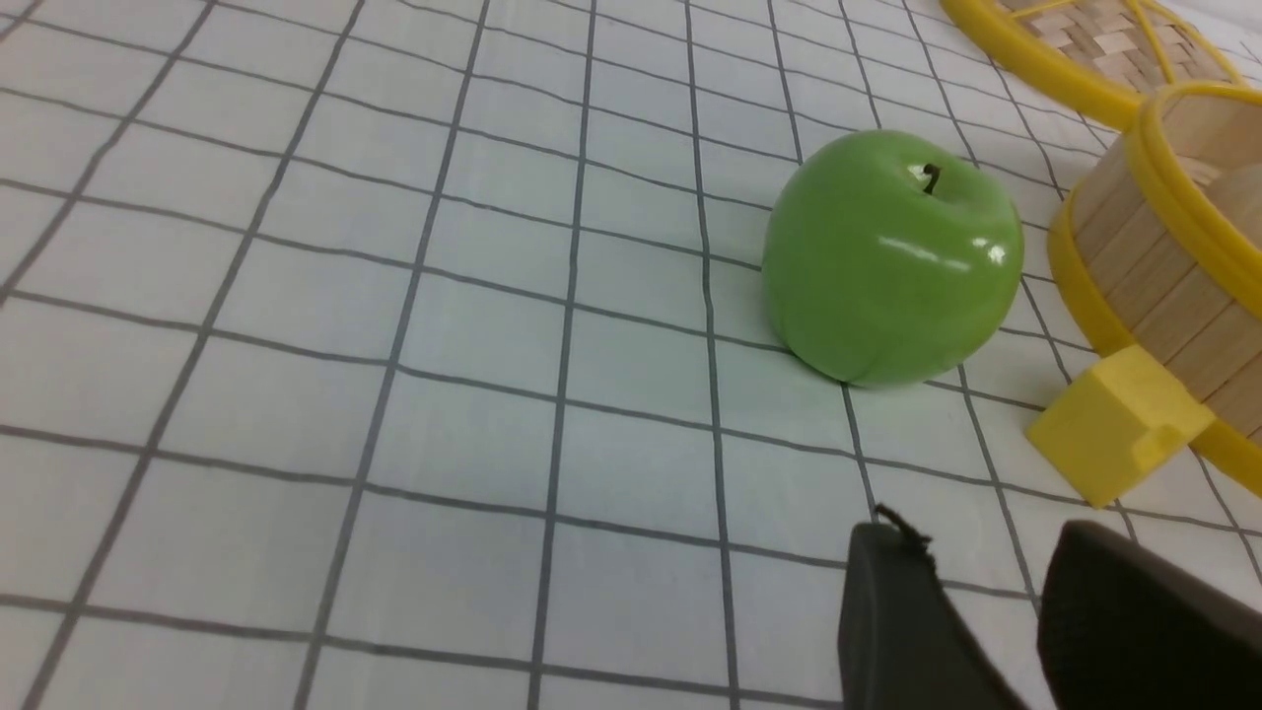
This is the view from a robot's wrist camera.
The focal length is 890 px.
Query: A card covers exactly one half of the image, left or right. Which half must it be if the apple is showing?
Result: left
Query: Would the apple be in the half of this photo touching the neighbouring image if the neighbour went on the right?
Result: yes
